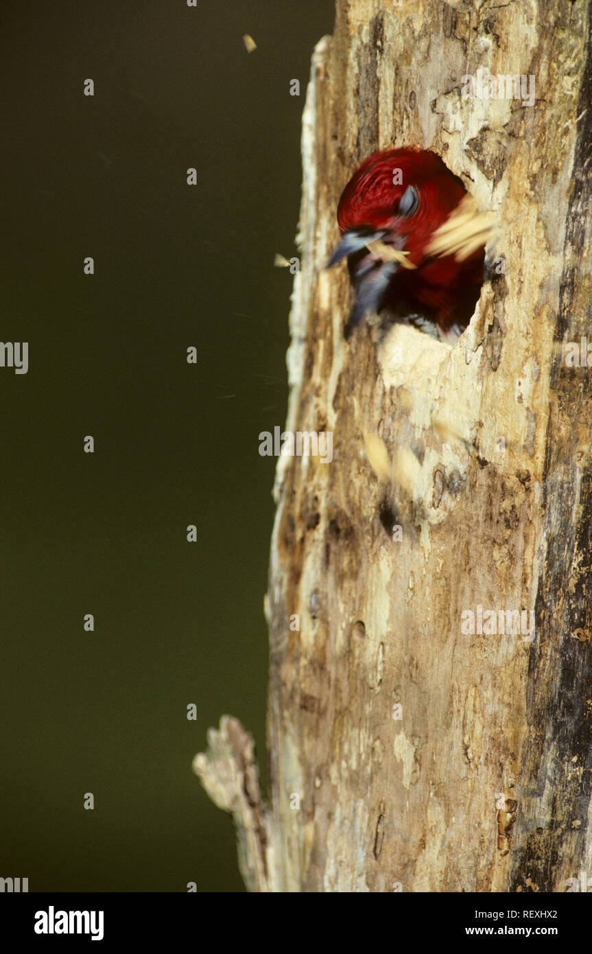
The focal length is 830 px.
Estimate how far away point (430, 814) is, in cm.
23.4
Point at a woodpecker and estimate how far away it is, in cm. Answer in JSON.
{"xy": [407, 235], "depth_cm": 22.7}
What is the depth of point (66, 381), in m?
0.276
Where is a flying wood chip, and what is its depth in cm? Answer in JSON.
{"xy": [462, 231], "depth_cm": 22.3}
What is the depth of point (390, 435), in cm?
23.5
